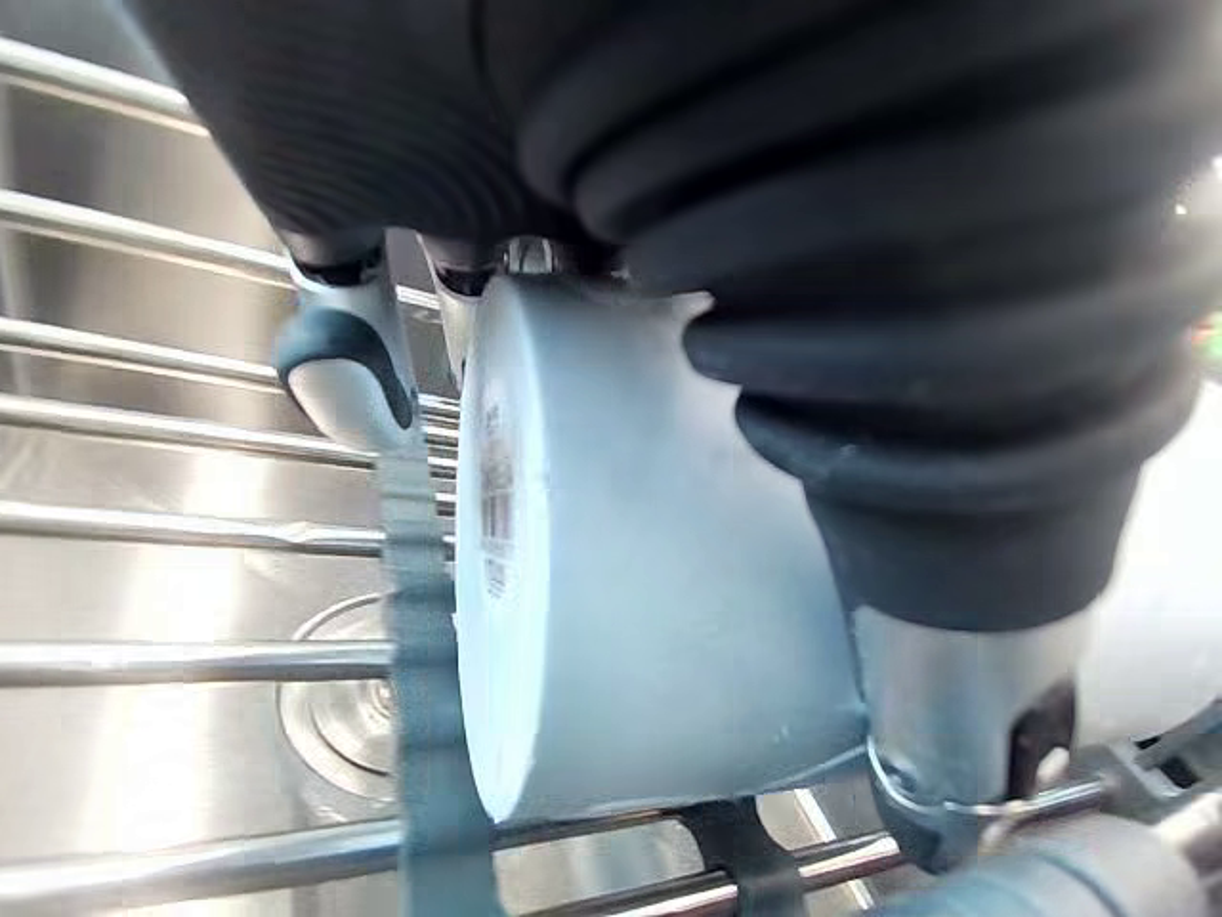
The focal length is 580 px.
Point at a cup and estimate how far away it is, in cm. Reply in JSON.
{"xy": [631, 572], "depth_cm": 7.7}
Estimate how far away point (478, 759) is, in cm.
9.8
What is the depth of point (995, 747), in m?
0.076
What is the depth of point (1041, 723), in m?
0.076
